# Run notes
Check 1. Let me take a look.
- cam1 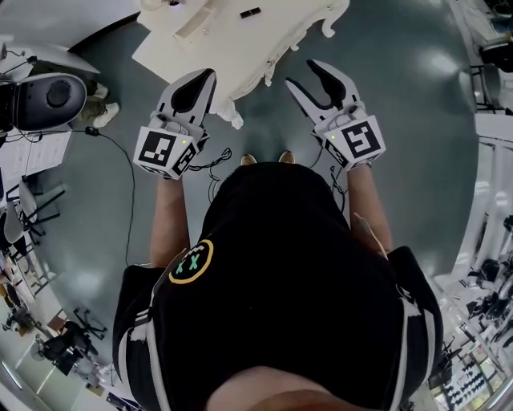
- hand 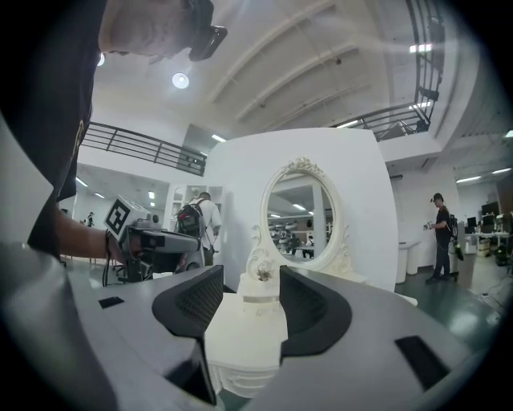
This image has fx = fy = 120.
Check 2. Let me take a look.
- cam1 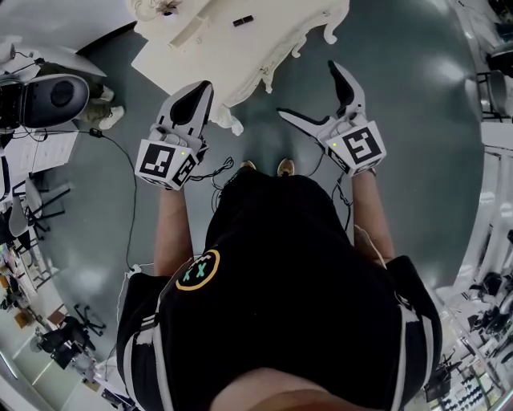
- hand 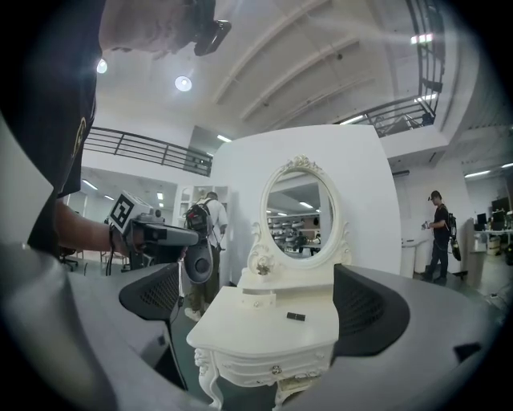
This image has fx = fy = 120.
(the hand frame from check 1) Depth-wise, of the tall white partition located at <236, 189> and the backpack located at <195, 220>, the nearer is the backpack.
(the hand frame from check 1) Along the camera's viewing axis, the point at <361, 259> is 0.6 metres out.
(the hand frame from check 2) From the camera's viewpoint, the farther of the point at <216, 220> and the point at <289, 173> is the point at <216, 220>.
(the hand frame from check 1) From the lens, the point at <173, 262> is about 0.2 metres away.
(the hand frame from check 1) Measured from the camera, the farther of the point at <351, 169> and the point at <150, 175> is the point at <150, 175>.
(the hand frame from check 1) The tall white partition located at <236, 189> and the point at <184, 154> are 2.7 metres apart.
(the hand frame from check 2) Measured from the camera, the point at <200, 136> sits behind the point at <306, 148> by 2.7 metres.
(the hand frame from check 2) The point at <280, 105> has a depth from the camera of 3.9 metres.
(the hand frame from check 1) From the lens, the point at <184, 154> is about 3.4 metres away.
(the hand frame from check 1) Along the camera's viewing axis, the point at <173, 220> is 1.9 metres out.
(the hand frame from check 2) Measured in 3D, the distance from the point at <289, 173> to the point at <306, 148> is 0.7 metres.
